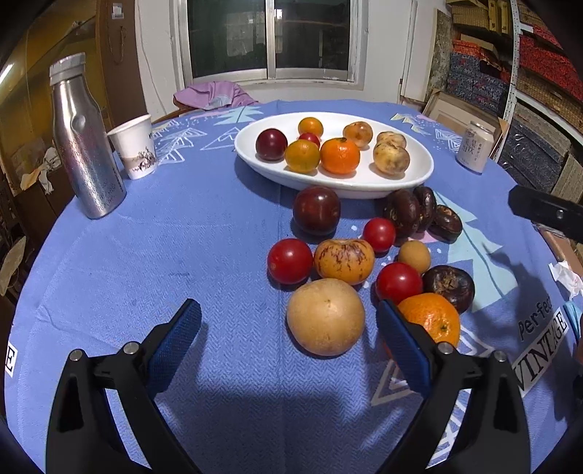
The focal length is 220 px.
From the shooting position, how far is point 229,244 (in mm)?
180

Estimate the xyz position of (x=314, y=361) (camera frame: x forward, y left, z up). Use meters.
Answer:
(0.116, -0.015, -0.071)

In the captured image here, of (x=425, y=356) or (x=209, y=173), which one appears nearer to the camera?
(x=425, y=356)

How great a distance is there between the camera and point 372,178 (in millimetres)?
238

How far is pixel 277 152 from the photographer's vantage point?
248mm

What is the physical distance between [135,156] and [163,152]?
8.8 cm

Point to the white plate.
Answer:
(419,175)

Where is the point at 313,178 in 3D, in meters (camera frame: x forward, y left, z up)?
(0.177, -0.021, 0.050)

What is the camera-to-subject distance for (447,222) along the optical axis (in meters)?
0.173

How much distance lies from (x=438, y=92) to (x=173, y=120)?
160.5 cm

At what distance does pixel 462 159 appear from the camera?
308 millimetres

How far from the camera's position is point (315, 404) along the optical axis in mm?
98

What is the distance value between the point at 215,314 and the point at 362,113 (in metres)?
0.541

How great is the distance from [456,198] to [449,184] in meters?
0.040

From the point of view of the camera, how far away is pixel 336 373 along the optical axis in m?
0.111

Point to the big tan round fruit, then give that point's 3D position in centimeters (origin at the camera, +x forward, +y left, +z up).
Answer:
(325, 316), at (10.7, -1.9, -3.8)

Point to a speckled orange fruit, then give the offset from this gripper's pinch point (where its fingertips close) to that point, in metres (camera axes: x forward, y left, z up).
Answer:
[344,261], offset (0.000, -0.034, 0.022)

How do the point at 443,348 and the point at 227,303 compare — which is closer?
the point at 443,348

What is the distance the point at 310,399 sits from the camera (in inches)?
3.94

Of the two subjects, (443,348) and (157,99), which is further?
(157,99)
